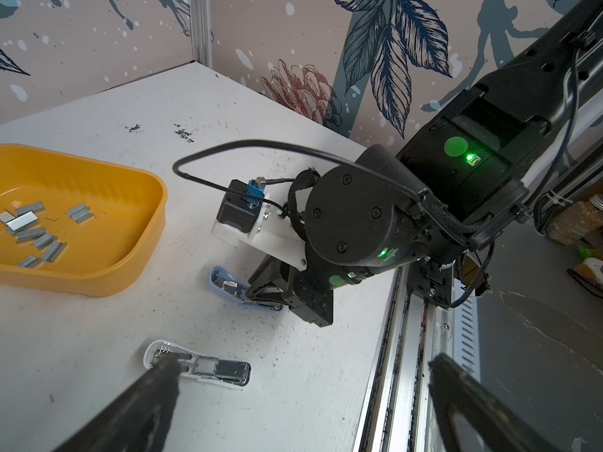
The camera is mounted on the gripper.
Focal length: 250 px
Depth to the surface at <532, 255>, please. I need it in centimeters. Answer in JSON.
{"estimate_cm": 53.9}

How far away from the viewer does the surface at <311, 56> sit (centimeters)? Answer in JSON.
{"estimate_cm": 64.3}

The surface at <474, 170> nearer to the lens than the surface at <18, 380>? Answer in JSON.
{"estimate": true}

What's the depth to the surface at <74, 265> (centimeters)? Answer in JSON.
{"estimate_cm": 32.4}

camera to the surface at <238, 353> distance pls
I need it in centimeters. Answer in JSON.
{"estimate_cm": 30.9}

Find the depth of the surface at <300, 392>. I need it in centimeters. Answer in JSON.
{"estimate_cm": 29.9}

